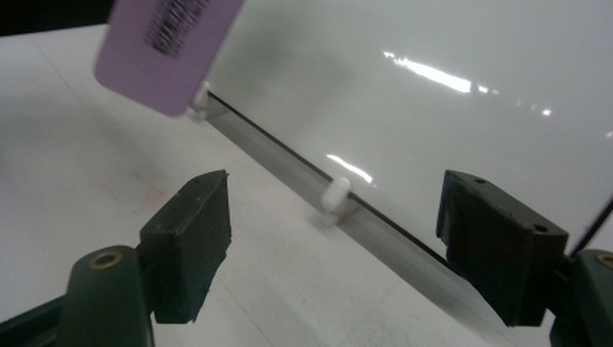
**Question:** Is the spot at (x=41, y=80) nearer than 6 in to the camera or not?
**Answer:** no

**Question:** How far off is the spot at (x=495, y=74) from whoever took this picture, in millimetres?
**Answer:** Around 166 mm.

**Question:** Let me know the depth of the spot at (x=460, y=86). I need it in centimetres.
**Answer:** That's 17.4 cm.

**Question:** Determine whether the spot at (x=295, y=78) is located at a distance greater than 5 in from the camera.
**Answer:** yes

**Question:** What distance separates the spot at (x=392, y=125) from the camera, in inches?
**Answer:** 7.5 in.

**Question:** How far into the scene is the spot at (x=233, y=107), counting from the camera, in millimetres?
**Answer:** That's 265 mm.

